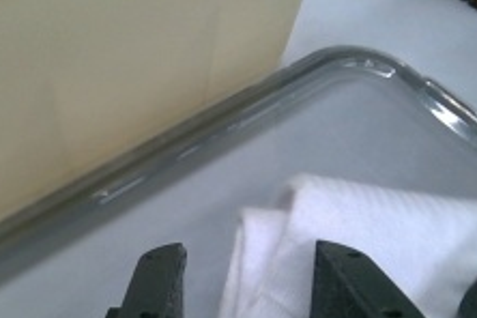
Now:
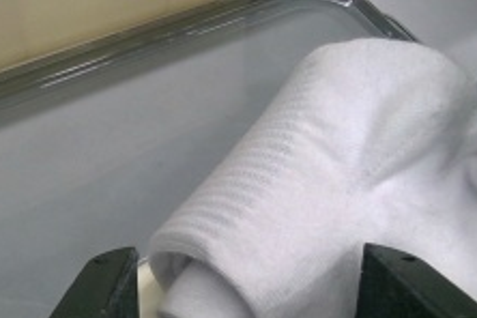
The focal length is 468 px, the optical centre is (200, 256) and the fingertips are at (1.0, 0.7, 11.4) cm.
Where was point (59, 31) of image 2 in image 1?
[103, 149]
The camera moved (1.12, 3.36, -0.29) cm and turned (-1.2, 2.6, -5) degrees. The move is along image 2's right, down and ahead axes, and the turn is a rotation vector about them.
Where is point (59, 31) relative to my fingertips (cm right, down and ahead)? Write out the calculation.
In image 1: (103, 149)
Lens distortion: small
Without the rotation = (103, 149) rotated by (1.2, -2.6, 5) degrees = (90, 128)
Parallax in y = 128 - 31 = 97 px
Pixels from centre = 128 - 256 = -128 px
Depth = (focal length * move down - pixels from centre * move ahead) / parallax = (468 * 3.36 - (-128) * (-0.29)) / 97 = (1572.48 - 37.12) / 97 = 1535.36 / 97 = 15.8 cm
Right of the camera = (x - centre x) * depth / focal length = (59 - 200) * 15.8 / 468 = -4.8 cm
Down from the camera = (y - centre y) * depth / focal length = (31 - 256) * 15.8 / 468 = -7.6 cm
From the fingertips = (right, down, depth) - fingertips = (-4.8, -7.6, 15.8) - (1.0, 0.7, 11.4) = (-5.8, -8.3, 4.4) cm
Between the fingers? no
